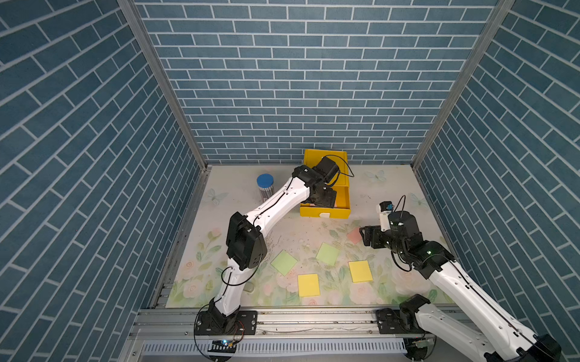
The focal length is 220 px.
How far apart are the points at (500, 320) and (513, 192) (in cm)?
45.9
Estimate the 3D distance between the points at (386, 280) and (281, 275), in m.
0.40
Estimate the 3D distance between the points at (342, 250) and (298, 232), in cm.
20.3
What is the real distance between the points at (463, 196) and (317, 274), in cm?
67.3
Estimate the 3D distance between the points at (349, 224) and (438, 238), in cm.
38.7
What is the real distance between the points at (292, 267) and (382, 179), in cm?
66.1
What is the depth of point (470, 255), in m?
0.88
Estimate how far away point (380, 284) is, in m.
0.84
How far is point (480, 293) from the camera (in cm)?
46.4
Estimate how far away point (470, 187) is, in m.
0.88
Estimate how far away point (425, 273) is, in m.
0.54
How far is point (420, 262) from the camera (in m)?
0.53
